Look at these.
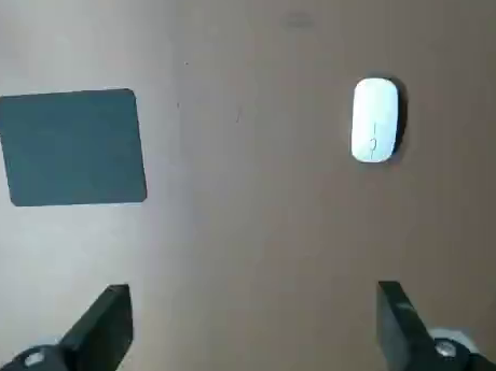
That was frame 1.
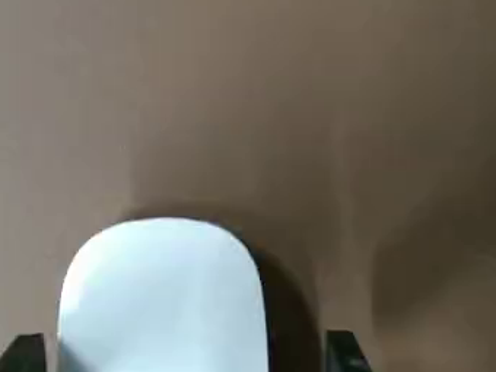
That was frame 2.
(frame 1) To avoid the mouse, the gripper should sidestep left.
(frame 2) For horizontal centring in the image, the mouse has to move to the right.
